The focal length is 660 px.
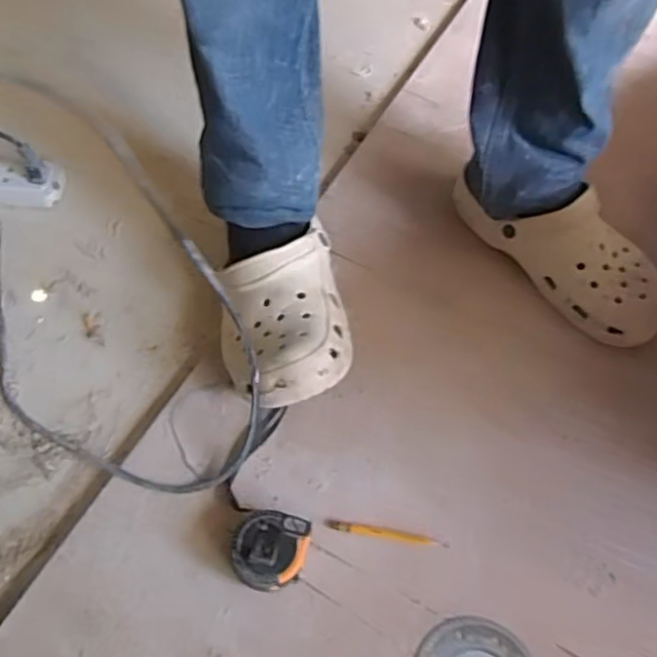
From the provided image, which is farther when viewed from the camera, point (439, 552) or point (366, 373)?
point (366, 373)

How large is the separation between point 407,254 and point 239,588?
1.337ft

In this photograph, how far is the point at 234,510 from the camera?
56.2cm

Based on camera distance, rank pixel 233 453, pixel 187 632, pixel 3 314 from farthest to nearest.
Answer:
pixel 3 314, pixel 233 453, pixel 187 632

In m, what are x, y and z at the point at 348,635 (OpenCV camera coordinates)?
(0.016, 0.243, 0.520)

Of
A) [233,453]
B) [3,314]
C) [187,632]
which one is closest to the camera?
[187,632]

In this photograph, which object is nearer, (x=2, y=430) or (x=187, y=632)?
(x=187, y=632)

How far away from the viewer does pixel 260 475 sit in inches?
22.96

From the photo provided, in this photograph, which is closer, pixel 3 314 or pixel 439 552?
pixel 439 552

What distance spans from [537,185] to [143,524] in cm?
47.8

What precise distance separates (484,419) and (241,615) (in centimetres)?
29.3

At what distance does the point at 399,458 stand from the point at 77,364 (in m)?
0.326

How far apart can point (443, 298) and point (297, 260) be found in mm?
203

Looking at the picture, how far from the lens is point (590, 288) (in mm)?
662

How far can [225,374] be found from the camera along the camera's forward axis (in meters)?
0.634

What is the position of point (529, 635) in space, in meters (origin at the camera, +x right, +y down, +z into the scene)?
(0.160, 0.243, 0.522)

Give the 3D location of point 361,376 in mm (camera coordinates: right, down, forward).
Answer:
(32, 47, 636)

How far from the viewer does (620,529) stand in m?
0.584

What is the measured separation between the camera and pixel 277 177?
59.3 centimetres

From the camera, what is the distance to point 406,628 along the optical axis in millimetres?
522

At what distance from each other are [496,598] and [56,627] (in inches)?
13.71

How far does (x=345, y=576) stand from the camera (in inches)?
21.36

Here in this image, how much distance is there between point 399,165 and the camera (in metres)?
0.816
